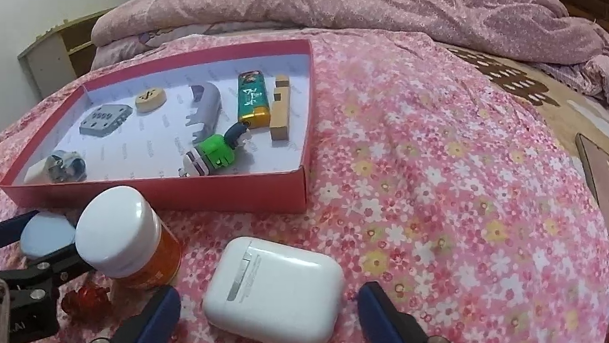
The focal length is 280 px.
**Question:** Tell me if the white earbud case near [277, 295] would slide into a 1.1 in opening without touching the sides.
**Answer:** nope

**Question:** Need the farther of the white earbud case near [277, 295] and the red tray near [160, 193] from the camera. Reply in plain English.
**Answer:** The red tray is farther.

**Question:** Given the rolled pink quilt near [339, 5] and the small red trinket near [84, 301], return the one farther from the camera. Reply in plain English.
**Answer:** The farther one is the rolled pink quilt.

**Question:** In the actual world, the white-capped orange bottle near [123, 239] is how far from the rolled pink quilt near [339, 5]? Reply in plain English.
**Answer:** They're about 26.7 in apart.

